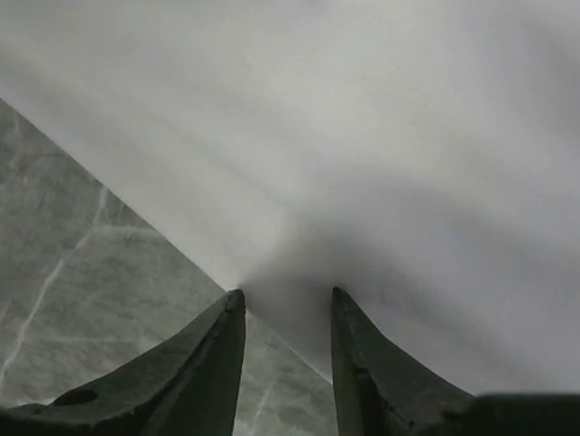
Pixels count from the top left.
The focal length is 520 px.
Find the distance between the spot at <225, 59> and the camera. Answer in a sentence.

I'd say 13.6 centimeters.

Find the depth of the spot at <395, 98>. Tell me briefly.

Depth: 12.4 centimeters.

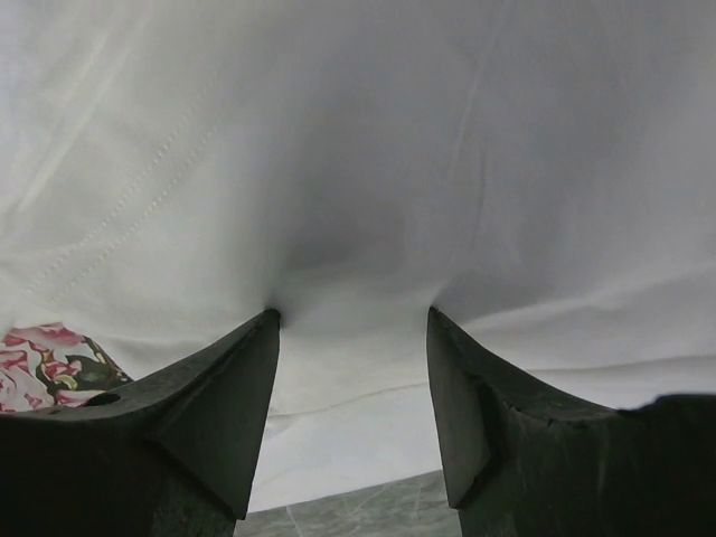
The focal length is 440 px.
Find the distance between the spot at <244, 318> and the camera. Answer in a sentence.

I'd say 15.4 centimeters.

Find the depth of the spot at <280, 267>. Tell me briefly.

Depth: 14.0 centimeters.

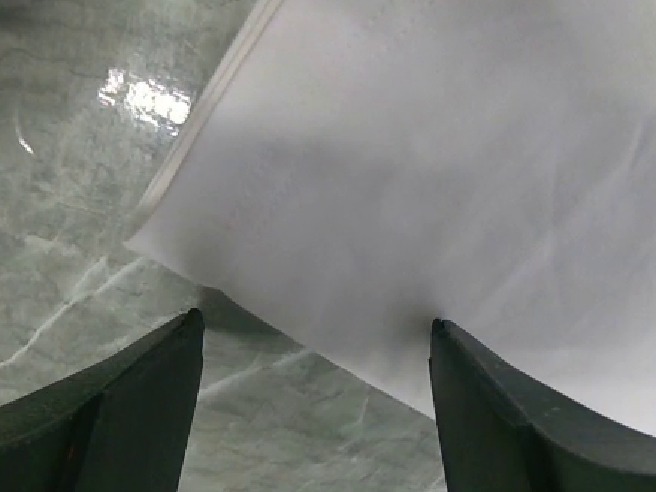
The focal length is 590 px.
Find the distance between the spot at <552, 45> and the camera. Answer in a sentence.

I'd say 11.7 centimeters.

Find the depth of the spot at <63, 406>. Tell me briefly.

Depth: 8.8 centimeters.

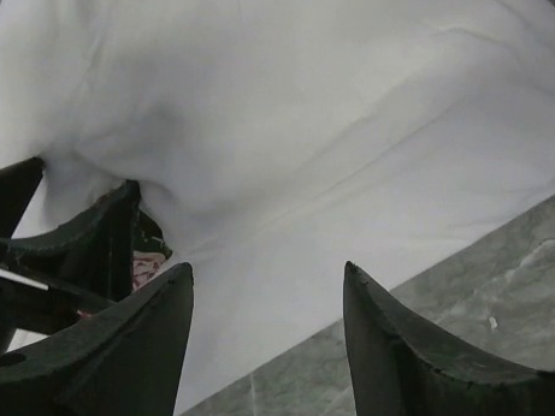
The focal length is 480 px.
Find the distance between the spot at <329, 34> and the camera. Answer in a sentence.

I'd say 23.1 centimeters.

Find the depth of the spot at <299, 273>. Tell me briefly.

Depth: 29.0 centimeters.

